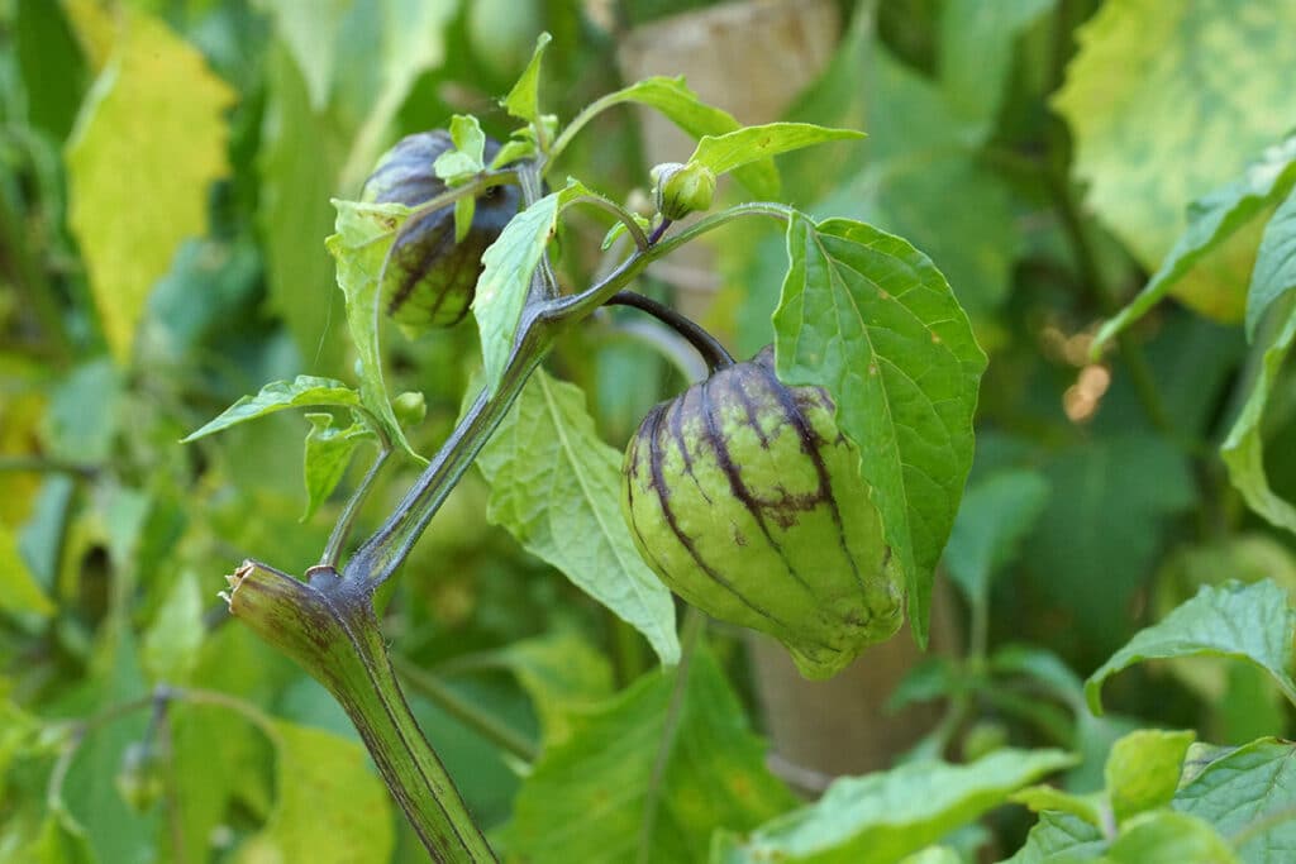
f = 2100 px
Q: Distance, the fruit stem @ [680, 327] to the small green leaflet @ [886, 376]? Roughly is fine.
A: ~1 inch
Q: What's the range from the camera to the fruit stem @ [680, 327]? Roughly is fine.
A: ~10 inches
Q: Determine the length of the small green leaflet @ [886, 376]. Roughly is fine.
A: ~2 inches
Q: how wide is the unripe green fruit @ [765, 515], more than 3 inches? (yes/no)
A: no
